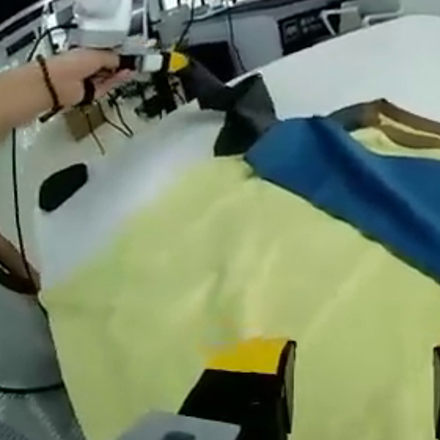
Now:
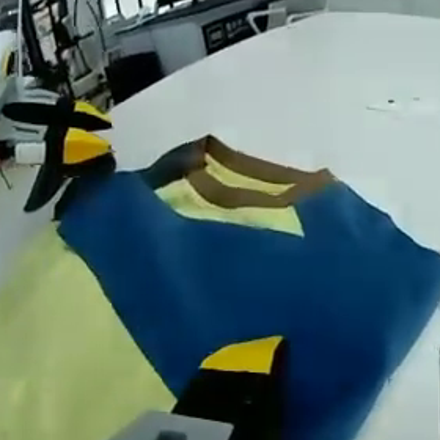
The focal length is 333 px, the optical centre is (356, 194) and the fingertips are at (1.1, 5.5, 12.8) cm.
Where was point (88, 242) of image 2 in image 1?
[287, 170]
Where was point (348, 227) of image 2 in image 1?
out of view
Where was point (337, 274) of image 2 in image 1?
out of view
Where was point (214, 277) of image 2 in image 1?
[429, 191]
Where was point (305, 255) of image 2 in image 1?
out of view
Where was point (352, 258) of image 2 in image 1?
out of view
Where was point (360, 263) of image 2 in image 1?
out of view
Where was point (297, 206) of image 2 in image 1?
out of view
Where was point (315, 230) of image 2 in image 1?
out of view
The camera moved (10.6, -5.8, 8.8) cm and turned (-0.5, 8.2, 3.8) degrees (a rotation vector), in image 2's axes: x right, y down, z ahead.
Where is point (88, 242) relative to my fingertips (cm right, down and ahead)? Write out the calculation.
In image 1: (287, 170)
Lens distortion: too large to triangulate
Depth ≈ 20.5 cm
Right of the camera ≈ -22.0 cm
Down from the camera ≈ 3.9 cm
From the fingertips = (right, down, depth) - fingertips = (-22.0, 3.9, 20.5) - (1.1, 5.5, 12.8) = (-23.1, -1.6, 7.7) cm
Between the fingers? no
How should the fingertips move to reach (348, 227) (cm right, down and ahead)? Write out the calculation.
In image 1: out of view, so can't triangulate
Depth ≈ 21.2 cm
Right of the camera = (x - centre x) × depth / focal length = (348 - 356) × 21.2 / 333 = -0.5 cm
Down from the camera = (y - centre y) × depth / focal length = (227 - 194) × 21.2 / 333 = 2.1 cm
From the fingertips = (right, down, depth) - fingertips = (-0.5, 2.1, 21.2) - (1.1, 5.5, 12.8) = (-1.6, -3.4, 8.4) cm
Between the fingers? no
